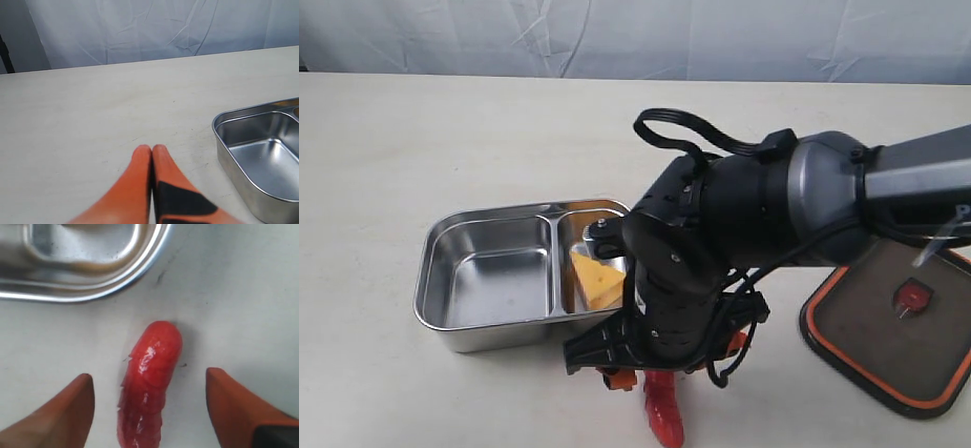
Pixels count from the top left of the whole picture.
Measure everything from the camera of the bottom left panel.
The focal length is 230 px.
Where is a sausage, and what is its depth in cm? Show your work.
Pixel: (150, 382)
Opposite edges: (124, 380), (166, 389)
Size in pixels = √((166 - 124)² + (389 - 380)²) = 43 px
Actual size ≈ 2.5 cm
Distance from the camera = focal length × actual size / size in pixels = 230 × 2.5 / 43 = 13.4 cm
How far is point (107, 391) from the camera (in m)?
0.157
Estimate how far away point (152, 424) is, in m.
0.134
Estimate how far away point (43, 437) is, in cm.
6.7
